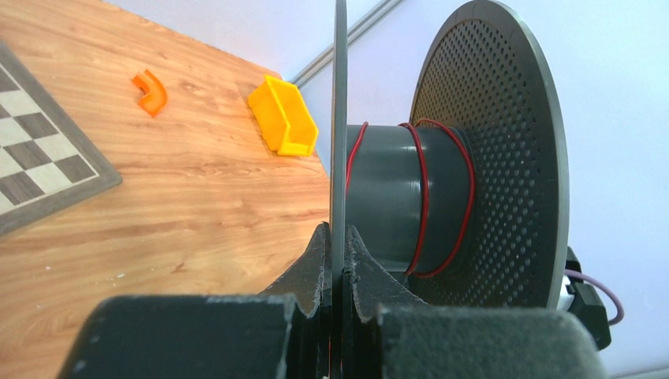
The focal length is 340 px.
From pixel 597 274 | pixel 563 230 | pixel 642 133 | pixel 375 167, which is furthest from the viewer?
pixel 597 274

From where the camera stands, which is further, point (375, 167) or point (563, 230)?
point (375, 167)

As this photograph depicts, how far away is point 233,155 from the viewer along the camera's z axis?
2.209 feet

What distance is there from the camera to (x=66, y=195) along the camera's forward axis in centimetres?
37.5

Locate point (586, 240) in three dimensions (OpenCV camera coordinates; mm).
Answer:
(525, 102, 720)

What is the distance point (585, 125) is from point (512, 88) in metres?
0.758

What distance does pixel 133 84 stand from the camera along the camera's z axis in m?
0.559

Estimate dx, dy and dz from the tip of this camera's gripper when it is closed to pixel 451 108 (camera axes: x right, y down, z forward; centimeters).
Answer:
(5.4, -5.8, 1.3)

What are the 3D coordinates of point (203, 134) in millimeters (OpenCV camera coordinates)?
(-254, -108, 633)

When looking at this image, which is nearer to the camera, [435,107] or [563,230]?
[563,230]

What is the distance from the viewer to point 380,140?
15.5cm

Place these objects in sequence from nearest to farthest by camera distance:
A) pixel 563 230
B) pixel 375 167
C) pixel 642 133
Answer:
pixel 563 230 → pixel 375 167 → pixel 642 133

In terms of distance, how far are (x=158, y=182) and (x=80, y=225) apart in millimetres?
128

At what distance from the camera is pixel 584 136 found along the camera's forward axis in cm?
71.5

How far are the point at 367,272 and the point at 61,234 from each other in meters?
0.425

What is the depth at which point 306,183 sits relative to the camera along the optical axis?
0.835m

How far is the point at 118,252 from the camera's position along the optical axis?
1.358 ft

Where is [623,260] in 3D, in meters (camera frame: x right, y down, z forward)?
(0.582, 0.140, 0.693)

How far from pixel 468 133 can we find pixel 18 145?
0.455m

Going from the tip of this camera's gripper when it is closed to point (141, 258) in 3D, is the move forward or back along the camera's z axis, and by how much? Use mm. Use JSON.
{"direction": "forward", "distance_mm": 283}

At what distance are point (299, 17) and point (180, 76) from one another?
35.1 centimetres

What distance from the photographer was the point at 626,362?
69.8 centimetres

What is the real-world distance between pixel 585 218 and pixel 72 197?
2.932ft

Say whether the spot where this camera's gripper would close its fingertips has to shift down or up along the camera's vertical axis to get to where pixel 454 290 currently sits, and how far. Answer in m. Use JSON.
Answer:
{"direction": "down", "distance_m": 0.025}

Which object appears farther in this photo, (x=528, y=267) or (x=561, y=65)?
(x=561, y=65)

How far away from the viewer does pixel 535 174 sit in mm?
104

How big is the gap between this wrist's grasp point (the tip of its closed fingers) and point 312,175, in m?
0.728
